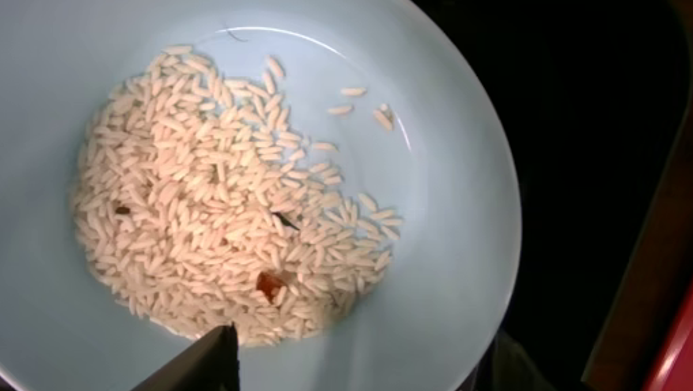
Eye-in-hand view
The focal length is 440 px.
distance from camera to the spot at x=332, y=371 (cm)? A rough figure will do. 13
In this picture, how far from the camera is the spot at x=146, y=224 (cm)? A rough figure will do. 13
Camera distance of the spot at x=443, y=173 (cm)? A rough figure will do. 11
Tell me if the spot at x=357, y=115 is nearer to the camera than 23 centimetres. yes
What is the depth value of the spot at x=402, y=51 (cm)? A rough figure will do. 10
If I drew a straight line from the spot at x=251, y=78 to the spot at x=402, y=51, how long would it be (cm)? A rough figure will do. 4
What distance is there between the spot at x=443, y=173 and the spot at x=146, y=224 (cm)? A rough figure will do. 9
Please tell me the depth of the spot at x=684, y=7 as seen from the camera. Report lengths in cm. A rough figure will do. 11
